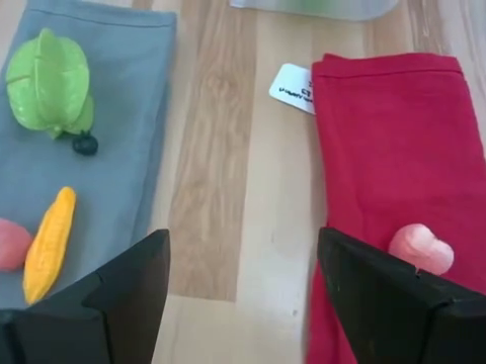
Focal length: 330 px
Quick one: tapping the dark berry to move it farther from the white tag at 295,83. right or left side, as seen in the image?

Right.

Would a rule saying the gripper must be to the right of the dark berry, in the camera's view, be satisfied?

Yes.

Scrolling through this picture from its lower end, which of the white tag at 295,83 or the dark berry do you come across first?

The dark berry.

